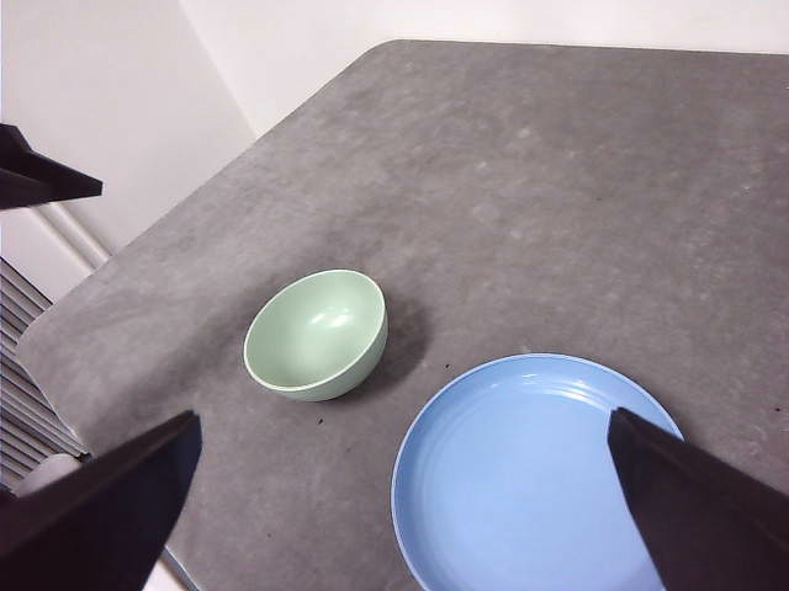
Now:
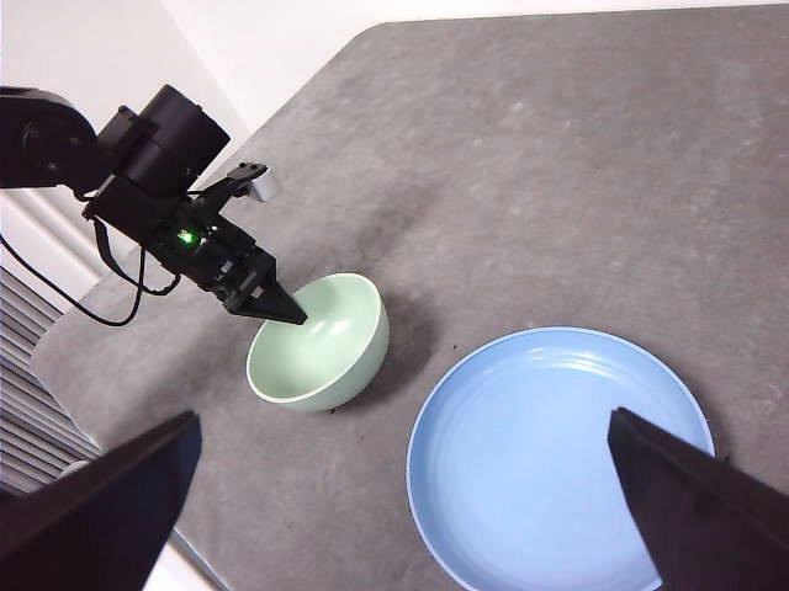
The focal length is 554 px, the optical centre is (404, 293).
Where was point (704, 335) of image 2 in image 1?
[694, 372]
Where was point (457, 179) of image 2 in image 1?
[460, 199]
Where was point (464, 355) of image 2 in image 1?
[456, 374]
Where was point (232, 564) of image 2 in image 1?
[208, 569]
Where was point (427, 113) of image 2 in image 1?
[434, 132]
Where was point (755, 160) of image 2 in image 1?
[753, 204]
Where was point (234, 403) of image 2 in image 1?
[222, 406]
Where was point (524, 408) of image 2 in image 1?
[513, 432]
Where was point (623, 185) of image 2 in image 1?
[623, 218]
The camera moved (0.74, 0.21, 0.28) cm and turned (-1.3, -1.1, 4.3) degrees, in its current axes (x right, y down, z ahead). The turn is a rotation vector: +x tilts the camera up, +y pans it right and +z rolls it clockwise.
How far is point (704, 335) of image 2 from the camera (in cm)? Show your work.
In image 1: (694, 372)
Lens distortion: small
With the camera's turn undone = (694, 372) rotated by (1.3, 1.1, -4.3) degrees = (712, 337)
Disparity in x = 712 - 704 = 8 px, too small to triangulate
Depth by eye ≈ 40.8 cm
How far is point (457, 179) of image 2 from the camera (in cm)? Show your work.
In image 1: (460, 199)
Lens distortion: small
With the camera's turn undone = (460, 199) rotated by (1.3, 1.1, -4.3) degrees = (463, 181)
Disparity in x = 463 - 457 = 6 px, too small to triangulate
Depth by eye ≈ 63.1 cm
